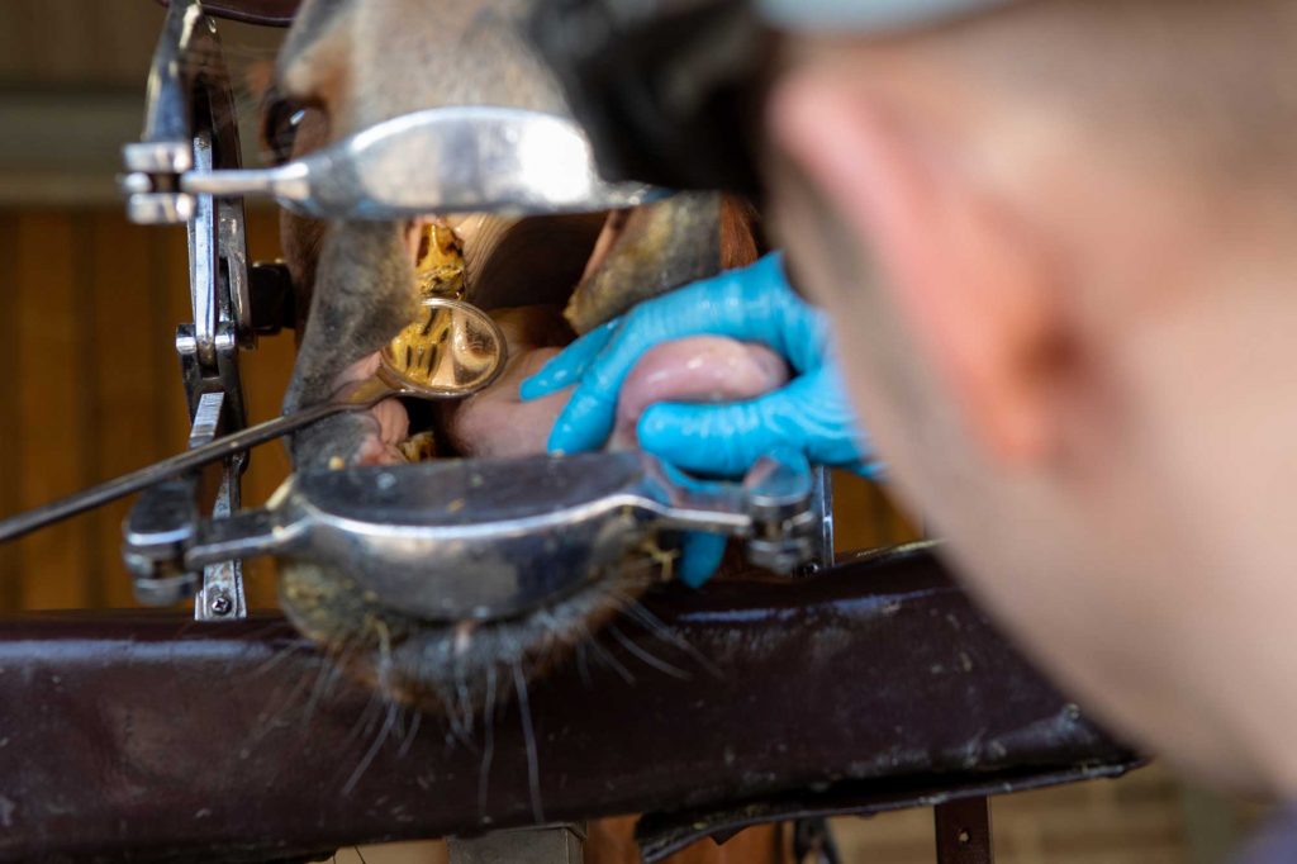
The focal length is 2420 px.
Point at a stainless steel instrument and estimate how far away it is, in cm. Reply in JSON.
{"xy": [484, 528], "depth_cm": 73.4}
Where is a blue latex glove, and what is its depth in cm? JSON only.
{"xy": [708, 423], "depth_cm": 83.0}
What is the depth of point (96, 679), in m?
0.83
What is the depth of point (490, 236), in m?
1.00
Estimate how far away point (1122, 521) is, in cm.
51.9
